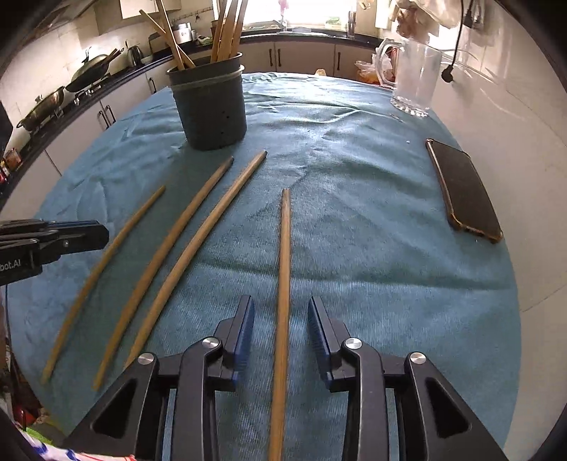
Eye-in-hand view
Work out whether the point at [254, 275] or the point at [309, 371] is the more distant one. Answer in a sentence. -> That would be the point at [254, 275].
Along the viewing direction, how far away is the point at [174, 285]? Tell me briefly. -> Roughly 135 millimetres.
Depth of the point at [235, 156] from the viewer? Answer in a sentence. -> The camera is 212 millimetres from the point at [235, 156].
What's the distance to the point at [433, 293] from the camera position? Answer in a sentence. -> The camera is 126 millimetres from the point at [433, 293].
